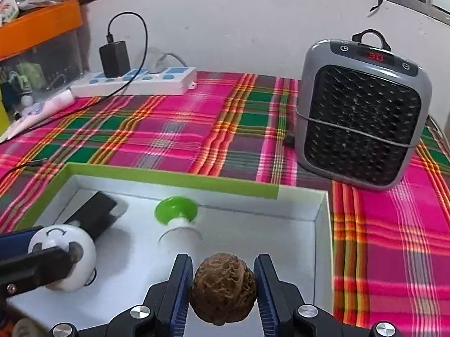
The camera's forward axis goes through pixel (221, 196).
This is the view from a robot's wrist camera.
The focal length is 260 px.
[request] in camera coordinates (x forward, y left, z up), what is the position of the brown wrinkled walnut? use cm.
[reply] [9.7, -0.1, -3.9]
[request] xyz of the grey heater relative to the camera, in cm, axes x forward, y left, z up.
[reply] [17.3, -11.4, 7.7]
